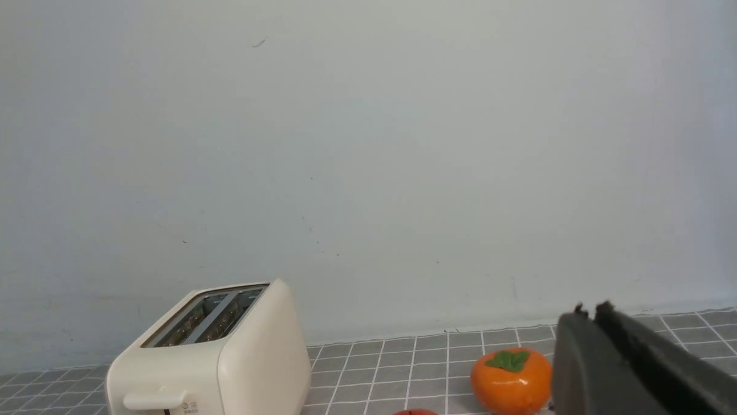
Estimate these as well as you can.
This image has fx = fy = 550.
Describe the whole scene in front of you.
A cream toaster with two long slots sits on a grey tiled surface in front of a plain pale wall. To its right is a glossy orange persimmon with a green leafy top, and part of a red object shows at the bottom edge. Dark gripper parts reach in from the lower right.

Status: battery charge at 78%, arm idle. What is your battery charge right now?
My battery charge is at 78%.

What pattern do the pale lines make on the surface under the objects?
A grid of tiles

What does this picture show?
It shows a cream toaster and an orange persimmon on a grey tiled surface against a plain pale wall, with part of a dark gripper in view.

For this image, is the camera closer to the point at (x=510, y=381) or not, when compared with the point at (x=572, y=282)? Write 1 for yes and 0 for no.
1

